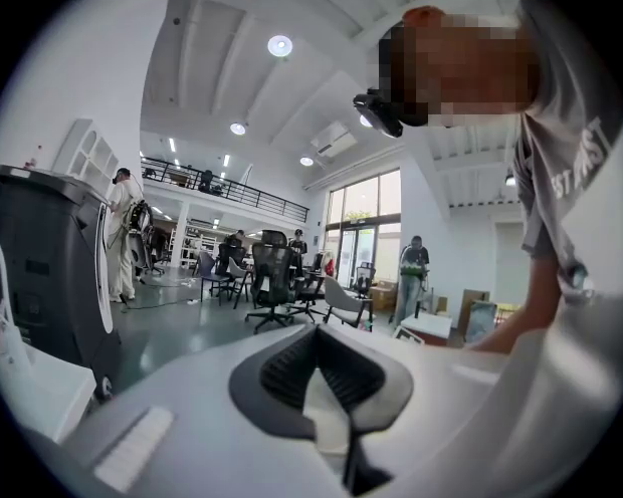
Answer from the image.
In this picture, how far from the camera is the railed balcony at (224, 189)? Looks like 5615 mm.
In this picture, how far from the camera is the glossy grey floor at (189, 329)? Looks like 1266 mm.
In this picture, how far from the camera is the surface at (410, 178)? Looks like 3895 mm.
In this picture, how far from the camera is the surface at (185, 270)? Looks like 4292 mm.
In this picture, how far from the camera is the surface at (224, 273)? Looks like 2639 mm.
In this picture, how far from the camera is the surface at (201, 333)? Looks like 1273 mm.
